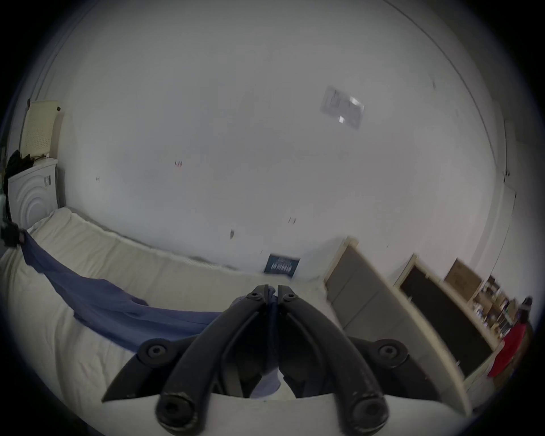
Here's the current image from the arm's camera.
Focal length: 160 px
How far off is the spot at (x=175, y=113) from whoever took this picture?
55.8 cm
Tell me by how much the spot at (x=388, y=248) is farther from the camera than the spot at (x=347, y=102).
34.0 cm
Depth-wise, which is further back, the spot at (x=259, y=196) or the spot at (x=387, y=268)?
the spot at (x=387, y=268)
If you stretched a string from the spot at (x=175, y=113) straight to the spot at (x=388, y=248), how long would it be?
150.8 cm
